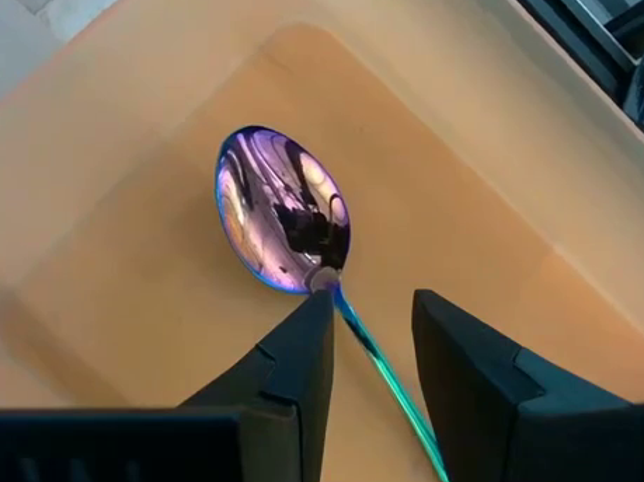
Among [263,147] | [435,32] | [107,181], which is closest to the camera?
[263,147]

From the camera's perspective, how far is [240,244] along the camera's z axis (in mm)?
148

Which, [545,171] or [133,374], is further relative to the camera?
[545,171]

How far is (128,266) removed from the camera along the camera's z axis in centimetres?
16.6

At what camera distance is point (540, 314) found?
0.637ft

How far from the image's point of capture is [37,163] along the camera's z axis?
164 millimetres

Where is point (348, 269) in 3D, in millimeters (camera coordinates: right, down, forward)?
(11, 11, 181)

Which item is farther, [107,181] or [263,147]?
[107,181]

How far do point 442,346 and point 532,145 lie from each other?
150mm

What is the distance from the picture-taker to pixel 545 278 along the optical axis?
0.196 meters

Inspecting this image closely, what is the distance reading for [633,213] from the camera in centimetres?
20.6

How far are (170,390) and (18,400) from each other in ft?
0.159

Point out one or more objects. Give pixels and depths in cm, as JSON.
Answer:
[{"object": "orange tray", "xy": [567, 324], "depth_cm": 19.6}]

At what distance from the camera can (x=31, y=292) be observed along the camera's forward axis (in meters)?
0.160

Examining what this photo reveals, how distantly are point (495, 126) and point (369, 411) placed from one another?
13.2cm

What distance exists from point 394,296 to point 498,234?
0.178 ft

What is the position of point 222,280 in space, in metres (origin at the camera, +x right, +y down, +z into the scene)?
(-0.037, 0.015, 0.172)

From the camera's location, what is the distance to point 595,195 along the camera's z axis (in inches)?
8.00
